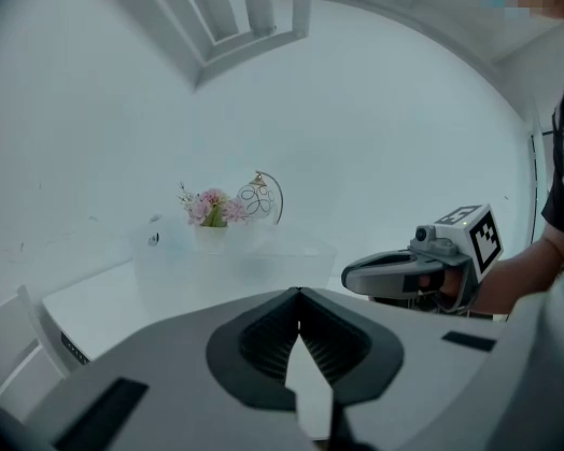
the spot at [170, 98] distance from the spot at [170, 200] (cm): 47
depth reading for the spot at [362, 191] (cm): 66
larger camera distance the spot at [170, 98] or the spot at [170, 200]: spot at [170, 200]
